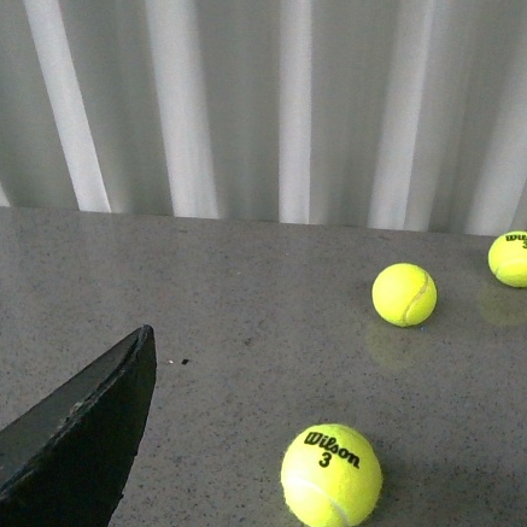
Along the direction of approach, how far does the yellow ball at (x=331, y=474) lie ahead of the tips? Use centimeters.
That'd be 11.3cm.
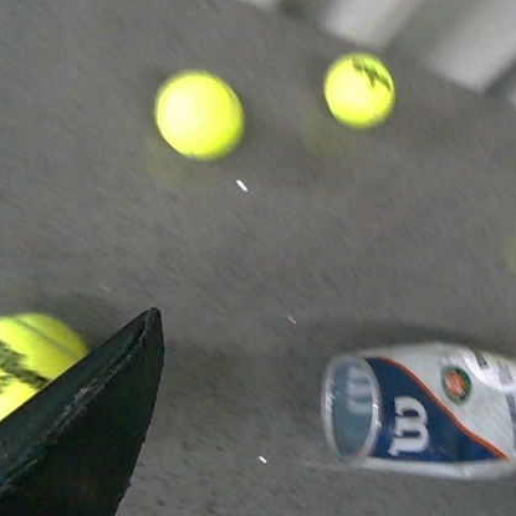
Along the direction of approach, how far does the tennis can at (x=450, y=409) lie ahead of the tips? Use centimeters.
That'd be 15.3cm.
